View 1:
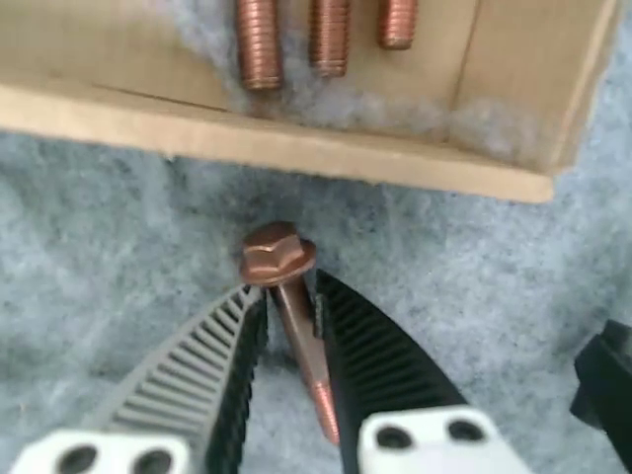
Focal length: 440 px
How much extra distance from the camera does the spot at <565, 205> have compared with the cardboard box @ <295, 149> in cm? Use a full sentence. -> In this image, the spot at <565, 205> is behind the cardboard box @ <295, 149> by roughly 6.7cm.
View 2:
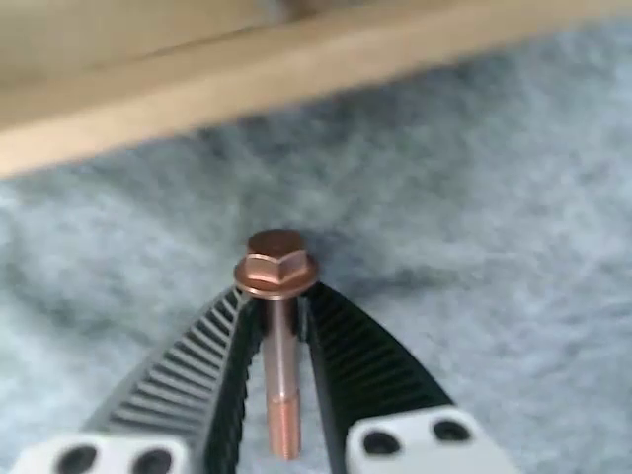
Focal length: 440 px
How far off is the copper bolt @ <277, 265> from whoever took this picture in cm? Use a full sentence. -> The camera depth at the copper bolt @ <277, 265> is 10.5cm.
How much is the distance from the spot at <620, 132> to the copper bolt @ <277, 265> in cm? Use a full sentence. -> The spot at <620, 132> and the copper bolt @ <277, 265> sit about 7.9cm from each other.
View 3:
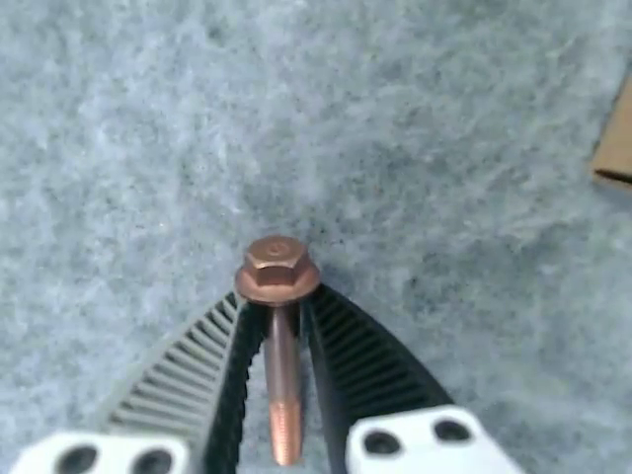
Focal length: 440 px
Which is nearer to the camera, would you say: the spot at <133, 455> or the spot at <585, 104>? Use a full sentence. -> Comparing the spot at <133, 455> and the spot at <585, 104>, the smaller distance from the camera belongs to the spot at <133, 455>.
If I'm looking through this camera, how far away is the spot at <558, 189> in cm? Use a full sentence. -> The spot at <558, 189> appears at a camera distance of 12.5cm.
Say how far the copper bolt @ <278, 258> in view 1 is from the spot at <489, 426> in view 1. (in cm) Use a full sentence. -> The spot at <489, 426> in view 1 lies at a distance from the copper bolt @ <278, 258> in view 1 of about 5.6cm.
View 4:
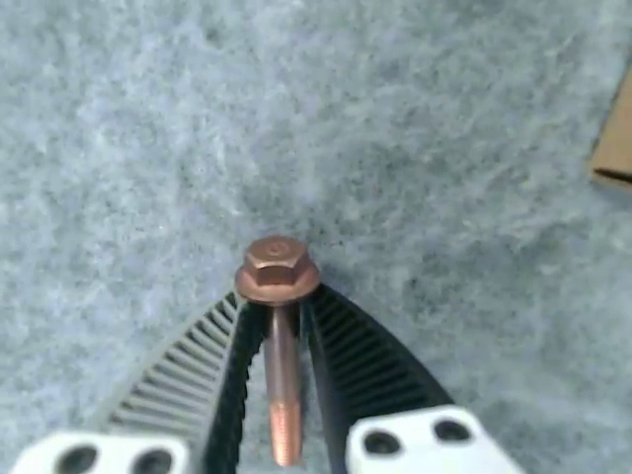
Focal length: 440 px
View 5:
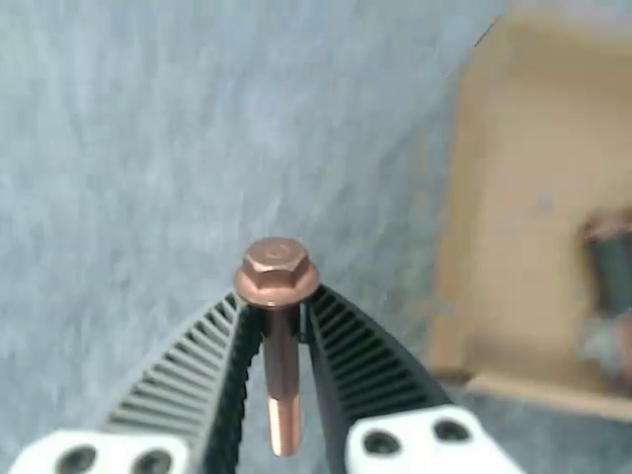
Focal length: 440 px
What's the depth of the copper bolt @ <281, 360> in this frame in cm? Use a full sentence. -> From where the picture was taken, the copper bolt @ <281, 360> is about 12.2cm away.
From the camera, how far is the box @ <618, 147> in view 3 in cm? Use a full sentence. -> The distance from the camera to the box @ <618, 147> in view 3 is 11.4cm.
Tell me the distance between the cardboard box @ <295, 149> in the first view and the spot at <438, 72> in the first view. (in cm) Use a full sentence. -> The Euclidean distance from the cardboard box @ <295, 149> in the first view to the spot at <438, 72> in the first view measures 6.9cm.
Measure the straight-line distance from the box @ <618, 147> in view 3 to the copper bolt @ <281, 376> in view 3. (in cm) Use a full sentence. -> The estimated distance from the copper bolt @ <281, 376> in view 3 to the box @ <618, 147> in view 3 is 10.7cm.
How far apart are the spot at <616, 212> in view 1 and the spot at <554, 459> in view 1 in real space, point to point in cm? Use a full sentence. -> The spot at <554, 459> in view 1 lies at a distance from the spot at <616, 212> in view 1 of about 9.9cm.
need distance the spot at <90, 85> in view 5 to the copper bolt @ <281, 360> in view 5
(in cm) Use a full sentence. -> The distance separating the spot at <90, 85> in view 5 and the copper bolt @ <281, 360> in view 5 is roughly 13.4cm.
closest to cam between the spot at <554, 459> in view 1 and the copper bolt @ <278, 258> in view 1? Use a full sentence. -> Of the spot at <554, 459> in view 1 and the copper bolt @ <278, 258> in view 1, nearest the camera position is the copper bolt @ <278, 258> in view 1.
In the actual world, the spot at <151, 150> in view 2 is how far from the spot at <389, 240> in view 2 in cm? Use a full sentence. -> The real-world distance between the spot at <151, 150> in view 2 and the spot at <389, 240> in view 2 is approximately 6.0cm.
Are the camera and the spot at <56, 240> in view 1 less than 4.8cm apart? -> no
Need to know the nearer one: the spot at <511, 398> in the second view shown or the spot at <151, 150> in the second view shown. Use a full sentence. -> Depth-wise, of the spot at <511, 398> in the second view shown and the spot at <151, 150> in the second view shown, the nearer is the spot at <151, 150> in the second view shown.
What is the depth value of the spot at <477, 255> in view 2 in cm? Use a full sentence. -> The distance between the camera and the spot at <477, 255> in view 2 comes out to 11.0cm.
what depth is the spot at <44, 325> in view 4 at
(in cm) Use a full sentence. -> The spot at <44, 325> in view 4 appears at a camera distance of 13.3cm.
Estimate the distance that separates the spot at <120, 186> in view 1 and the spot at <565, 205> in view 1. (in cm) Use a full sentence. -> The segment joining the spot at <120, 186> in view 1 and the spot at <565, 205> in view 1 has a length of 13.2cm.
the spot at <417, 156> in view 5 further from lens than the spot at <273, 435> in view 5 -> yes
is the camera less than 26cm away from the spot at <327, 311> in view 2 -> yes
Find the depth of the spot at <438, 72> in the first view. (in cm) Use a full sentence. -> Along the camera's viewing axis, the spot at <438, 72> in the first view is 12.5cm out.
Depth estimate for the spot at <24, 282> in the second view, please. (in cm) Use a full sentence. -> The camera is separated from the spot at <24, 282> in the second view by 12.0cm.
